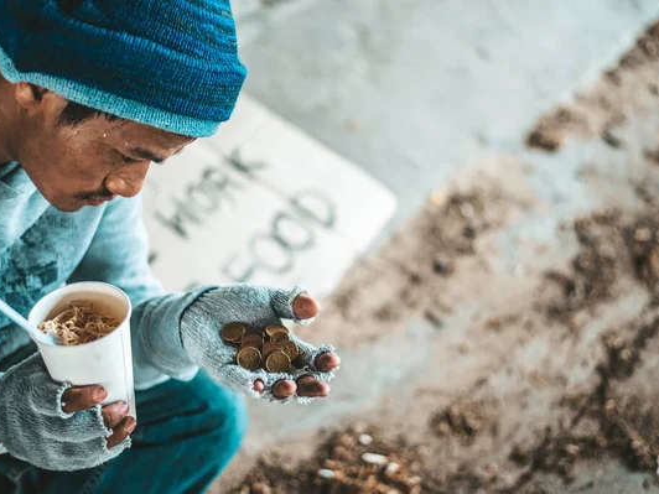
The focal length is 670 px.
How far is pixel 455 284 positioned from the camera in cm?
309

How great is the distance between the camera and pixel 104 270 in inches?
72.3

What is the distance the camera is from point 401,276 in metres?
3.06

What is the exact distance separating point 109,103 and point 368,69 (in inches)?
112

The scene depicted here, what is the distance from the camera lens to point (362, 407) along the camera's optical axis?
2.66 m

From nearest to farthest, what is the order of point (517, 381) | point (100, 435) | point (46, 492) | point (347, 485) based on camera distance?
point (100, 435) → point (46, 492) → point (347, 485) → point (517, 381)

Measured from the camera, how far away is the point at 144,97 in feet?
4.06

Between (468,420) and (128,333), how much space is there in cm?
173

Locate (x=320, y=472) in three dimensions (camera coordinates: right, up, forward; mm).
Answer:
(-33, -810, 2397)

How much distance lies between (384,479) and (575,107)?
2641 mm

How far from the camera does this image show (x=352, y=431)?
8.40 ft

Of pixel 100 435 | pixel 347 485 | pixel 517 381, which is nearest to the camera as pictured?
pixel 100 435

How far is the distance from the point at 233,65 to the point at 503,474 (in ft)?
6.33

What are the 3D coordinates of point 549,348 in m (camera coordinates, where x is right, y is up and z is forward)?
(0.98, -0.45, 2.95)

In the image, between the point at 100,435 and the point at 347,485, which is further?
the point at 347,485

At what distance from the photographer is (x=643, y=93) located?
4.17 meters

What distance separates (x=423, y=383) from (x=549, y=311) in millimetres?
738

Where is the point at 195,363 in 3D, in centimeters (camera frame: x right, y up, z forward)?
(-32, -28, 161)

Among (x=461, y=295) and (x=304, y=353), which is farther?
(x=461, y=295)

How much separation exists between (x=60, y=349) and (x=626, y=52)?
4348 millimetres

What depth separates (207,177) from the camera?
10.4 ft

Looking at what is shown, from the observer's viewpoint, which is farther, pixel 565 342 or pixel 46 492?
pixel 565 342

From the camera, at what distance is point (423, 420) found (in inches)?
104
